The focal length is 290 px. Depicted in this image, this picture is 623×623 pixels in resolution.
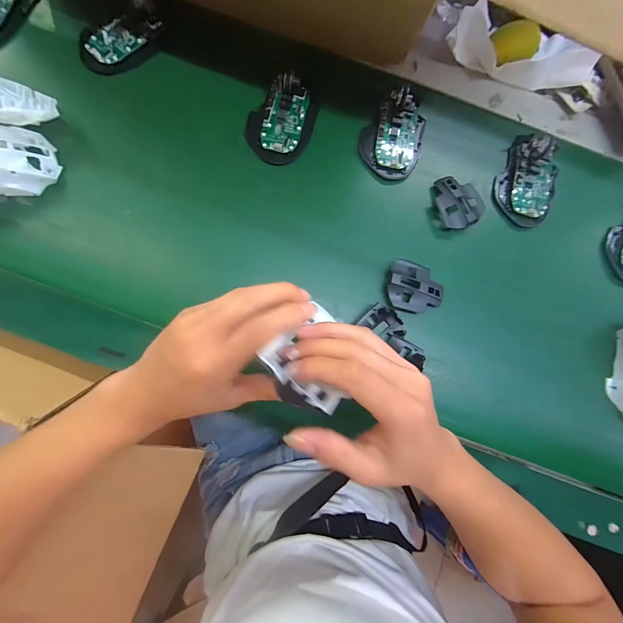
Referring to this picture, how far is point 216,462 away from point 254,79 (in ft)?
1.825

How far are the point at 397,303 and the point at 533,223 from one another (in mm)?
206

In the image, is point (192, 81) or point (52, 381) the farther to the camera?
point (192, 81)

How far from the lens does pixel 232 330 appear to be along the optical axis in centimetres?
17.7

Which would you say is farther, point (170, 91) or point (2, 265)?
point (170, 91)

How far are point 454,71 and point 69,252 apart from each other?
51.4 cm

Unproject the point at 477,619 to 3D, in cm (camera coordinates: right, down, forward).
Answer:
(26.4, 49.1, 46.5)

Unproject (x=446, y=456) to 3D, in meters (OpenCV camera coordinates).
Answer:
(0.098, 0.105, 0.211)

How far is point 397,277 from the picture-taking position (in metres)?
0.312

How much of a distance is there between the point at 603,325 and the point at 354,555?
0.395 metres

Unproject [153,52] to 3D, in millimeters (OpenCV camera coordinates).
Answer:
(-194, -317, 358)

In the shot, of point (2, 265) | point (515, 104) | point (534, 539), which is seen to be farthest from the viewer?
point (515, 104)

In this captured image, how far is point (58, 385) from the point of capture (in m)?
0.305

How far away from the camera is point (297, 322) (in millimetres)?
183

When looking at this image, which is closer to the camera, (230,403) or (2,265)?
(230,403)

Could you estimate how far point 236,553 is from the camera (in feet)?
1.182

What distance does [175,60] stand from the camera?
0.368 meters

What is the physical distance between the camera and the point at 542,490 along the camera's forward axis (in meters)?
0.305

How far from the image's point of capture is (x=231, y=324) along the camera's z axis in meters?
0.178

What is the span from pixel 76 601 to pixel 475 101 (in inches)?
28.42

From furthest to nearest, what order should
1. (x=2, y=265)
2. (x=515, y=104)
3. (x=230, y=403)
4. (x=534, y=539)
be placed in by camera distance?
(x=515, y=104) → (x=2, y=265) → (x=534, y=539) → (x=230, y=403)

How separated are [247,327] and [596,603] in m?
0.365

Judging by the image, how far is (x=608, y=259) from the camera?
0.360m
